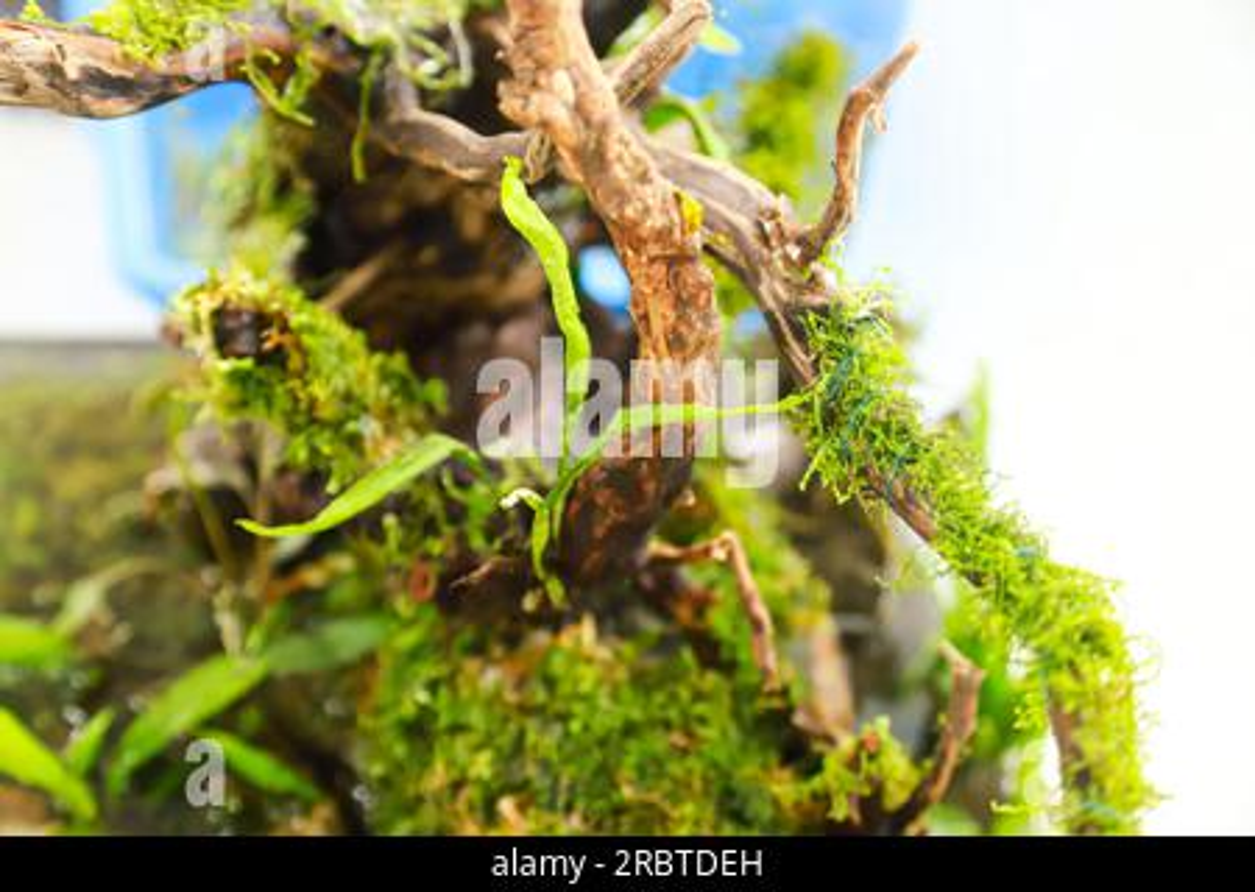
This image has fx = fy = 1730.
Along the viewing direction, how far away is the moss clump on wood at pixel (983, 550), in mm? Approximately 314 millimetres
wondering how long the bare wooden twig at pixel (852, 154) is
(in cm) Approximately 3.9 centimetres
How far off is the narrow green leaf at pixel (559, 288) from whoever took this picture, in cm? Approximately 29.2 centimetres
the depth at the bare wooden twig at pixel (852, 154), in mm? Approximately 279 millimetres
